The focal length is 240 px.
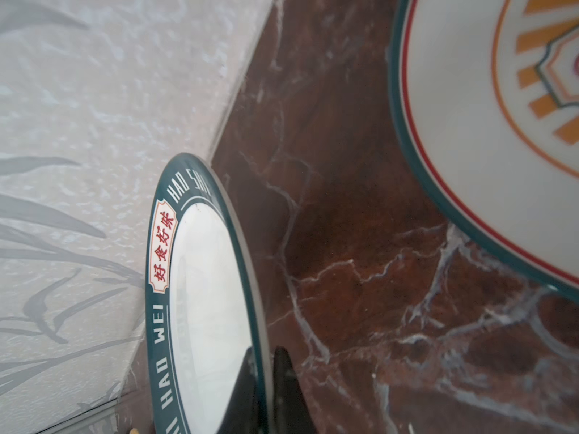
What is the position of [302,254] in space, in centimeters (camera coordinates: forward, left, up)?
(19.4, -0.9, -2.8)

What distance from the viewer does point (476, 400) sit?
0.411 feet

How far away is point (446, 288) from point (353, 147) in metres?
0.09

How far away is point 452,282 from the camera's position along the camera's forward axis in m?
0.13

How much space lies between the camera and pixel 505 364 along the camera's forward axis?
119 mm

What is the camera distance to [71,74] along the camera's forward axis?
0.19m

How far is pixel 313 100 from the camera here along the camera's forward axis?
0.607 ft

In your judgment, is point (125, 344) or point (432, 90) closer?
point (432, 90)

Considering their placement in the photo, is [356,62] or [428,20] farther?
[356,62]

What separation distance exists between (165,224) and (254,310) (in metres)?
0.15

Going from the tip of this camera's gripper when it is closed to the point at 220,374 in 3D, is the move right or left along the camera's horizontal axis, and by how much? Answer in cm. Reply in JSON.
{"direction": "left", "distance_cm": 3.5}

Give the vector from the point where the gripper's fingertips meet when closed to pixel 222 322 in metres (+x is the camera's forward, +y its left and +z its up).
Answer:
(0.054, 0.033, -0.010)

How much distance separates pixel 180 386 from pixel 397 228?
190mm

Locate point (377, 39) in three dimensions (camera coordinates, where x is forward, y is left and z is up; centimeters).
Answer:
(15.4, -5.2, 9.9)

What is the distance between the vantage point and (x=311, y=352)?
189 millimetres

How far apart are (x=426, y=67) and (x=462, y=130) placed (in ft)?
0.11

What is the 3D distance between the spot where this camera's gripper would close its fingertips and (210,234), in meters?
0.08

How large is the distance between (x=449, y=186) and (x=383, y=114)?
0.198 ft

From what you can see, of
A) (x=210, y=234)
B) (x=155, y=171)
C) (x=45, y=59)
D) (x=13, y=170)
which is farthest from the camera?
(x=155, y=171)

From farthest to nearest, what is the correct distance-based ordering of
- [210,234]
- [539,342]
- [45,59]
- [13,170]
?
[13,170], [45,59], [210,234], [539,342]

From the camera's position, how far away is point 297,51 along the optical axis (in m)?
0.19

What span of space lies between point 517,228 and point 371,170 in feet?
0.24

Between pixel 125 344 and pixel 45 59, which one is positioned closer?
pixel 45 59

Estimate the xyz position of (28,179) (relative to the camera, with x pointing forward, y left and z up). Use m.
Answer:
(0.224, 0.269, 0.037)

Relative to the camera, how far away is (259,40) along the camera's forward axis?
0.23 m

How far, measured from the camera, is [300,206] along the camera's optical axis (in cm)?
19.5

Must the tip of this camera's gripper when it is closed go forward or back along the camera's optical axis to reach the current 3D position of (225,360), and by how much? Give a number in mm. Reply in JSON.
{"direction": "forward", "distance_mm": 51}
